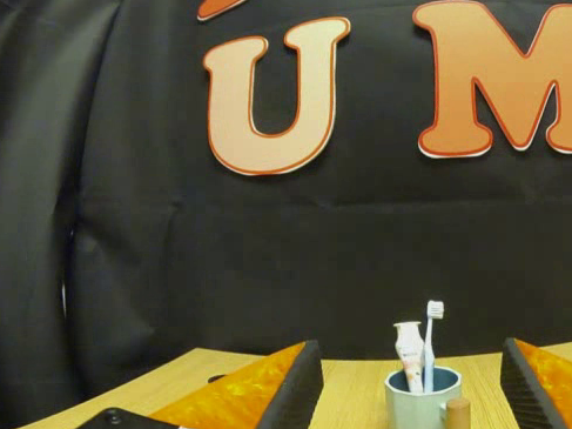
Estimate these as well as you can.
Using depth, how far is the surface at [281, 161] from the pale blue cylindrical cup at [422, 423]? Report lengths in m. 0.548 m
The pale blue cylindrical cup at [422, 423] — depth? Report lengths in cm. 31.6 cm
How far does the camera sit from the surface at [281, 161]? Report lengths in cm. 70.7 cm
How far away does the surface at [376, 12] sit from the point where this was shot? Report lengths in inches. 25.6 in
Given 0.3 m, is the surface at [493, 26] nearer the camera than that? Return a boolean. false
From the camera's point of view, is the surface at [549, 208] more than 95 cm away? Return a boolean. false
